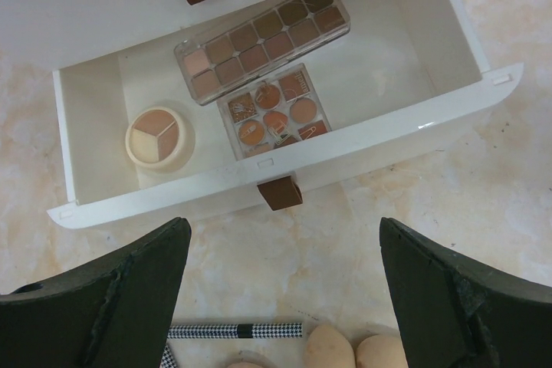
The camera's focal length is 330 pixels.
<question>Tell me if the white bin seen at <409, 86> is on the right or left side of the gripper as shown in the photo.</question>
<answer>Right</answer>
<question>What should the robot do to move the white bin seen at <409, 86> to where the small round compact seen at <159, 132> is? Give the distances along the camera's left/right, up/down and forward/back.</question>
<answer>Left: 18.5 cm; down: 3.2 cm; forward: 0.8 cm</answer>
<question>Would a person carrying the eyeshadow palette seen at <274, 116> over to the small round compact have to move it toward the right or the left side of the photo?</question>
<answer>Left</answer>
